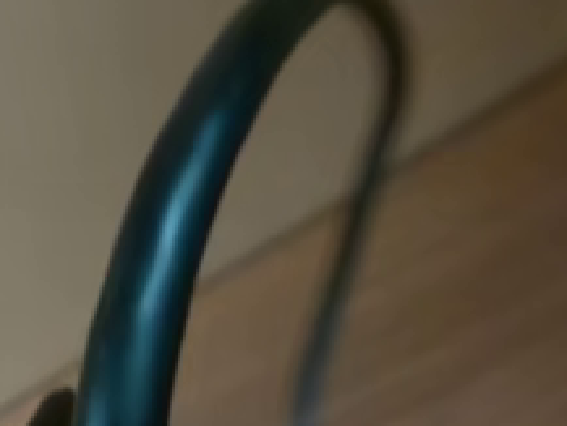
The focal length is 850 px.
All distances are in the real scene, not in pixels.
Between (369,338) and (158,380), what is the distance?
48.2 centimetres

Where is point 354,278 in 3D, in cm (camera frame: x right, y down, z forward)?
(4.1, 4.0, 56.2)

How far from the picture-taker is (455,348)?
525 millimetres

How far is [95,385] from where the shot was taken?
6.3 centimetres

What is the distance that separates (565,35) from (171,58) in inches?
11.36

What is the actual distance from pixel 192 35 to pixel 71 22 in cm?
6.8

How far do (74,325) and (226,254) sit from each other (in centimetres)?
11.0

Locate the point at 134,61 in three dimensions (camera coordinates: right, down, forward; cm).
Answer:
(-7.5, -7.6, 42.1)

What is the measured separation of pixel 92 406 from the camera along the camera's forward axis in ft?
0.21

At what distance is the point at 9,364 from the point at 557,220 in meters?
0.35

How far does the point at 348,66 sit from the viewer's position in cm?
50.8

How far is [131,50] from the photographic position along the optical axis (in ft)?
1.36

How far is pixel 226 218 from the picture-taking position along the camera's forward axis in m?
0.55

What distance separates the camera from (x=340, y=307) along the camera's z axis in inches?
21.74

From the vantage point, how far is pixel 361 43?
19.66 inches

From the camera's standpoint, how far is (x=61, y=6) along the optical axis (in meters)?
0.38

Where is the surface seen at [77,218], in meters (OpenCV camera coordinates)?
(-0.118, 0.004, 0.478)

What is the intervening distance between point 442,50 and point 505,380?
192 mm
